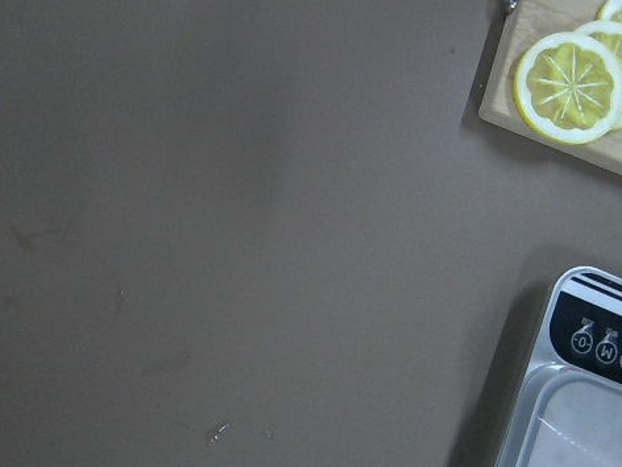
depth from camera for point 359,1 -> Point 359,1 sits about 12.9 inches away.
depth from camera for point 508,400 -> Point 508,400 sits about 12.4 inches away.
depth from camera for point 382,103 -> Point 382,103 sits about 12.8 inches away.
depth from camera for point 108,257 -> Point 108,257 sits about 11.7 inches away.
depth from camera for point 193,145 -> Point 193,145 sits about 12.1 inches away.
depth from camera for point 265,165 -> Point 265,165 sits about 12.3 inches away.
